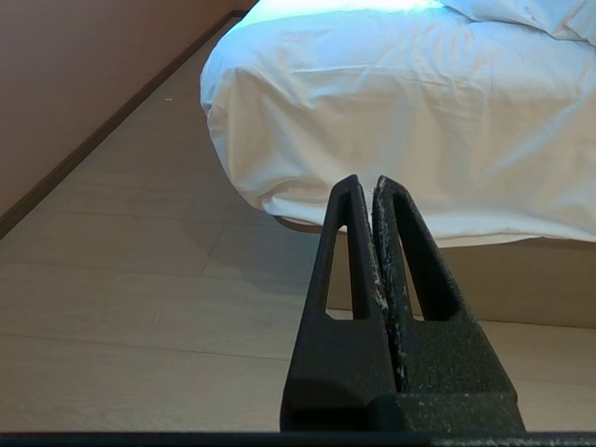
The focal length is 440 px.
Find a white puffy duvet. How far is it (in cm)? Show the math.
Pixel: (548, 140)
Endpoints: (469, 244), (508, 23)
Size in the image = √((508 − 469)² + (244 − 23)²) = 224 px
Real size ≈ 32.8 cm
Distance from the camera = focal length × real size / size in the image = 440 × 32.8 / 224 = 64.4 cm
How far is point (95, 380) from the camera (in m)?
0.82
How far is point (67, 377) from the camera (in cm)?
83.1
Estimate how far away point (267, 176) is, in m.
0.69
